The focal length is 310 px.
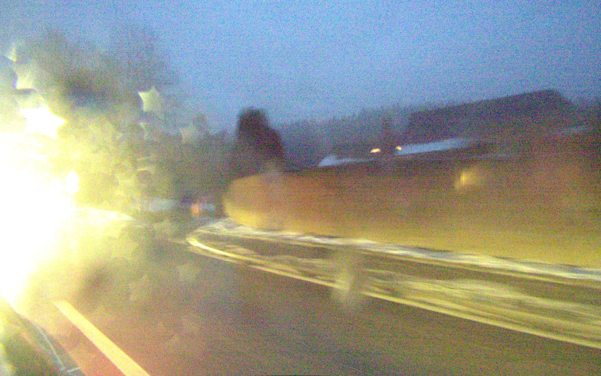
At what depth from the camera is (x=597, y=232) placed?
15.5ft

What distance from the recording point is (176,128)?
33.7 meters

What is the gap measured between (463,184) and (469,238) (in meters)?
1.00

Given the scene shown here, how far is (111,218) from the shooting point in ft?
62.0

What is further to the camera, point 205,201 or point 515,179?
point 205,201

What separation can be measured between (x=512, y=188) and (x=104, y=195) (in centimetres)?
3395

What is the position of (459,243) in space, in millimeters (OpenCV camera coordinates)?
(3150, 1052, 6014)

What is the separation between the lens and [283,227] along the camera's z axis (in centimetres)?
919

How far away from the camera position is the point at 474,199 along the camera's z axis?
5833 mm

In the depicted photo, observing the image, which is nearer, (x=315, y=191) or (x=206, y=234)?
(x=315, y=191)

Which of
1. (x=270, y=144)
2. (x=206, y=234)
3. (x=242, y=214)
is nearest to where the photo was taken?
(x=206, y=234)

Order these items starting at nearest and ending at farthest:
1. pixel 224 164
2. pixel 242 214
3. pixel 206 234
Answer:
1. pixel 206 234
2. pixel 242 214
3. pixel 224 164

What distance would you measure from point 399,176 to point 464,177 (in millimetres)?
1291

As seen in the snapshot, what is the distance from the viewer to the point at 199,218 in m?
43.4

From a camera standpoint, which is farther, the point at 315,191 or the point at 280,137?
the point at 280,137

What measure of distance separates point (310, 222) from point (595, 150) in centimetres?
580

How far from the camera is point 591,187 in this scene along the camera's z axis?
4.77 metres

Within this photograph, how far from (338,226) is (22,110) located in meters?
33.4

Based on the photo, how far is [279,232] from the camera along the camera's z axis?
8.79 meters

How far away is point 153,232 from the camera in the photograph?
1162 cm

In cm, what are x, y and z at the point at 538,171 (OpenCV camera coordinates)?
(402, -25, 518)

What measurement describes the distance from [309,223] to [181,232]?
6.12 m

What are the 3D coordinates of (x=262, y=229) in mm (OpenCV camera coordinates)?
(-1070, 1323, 9930)
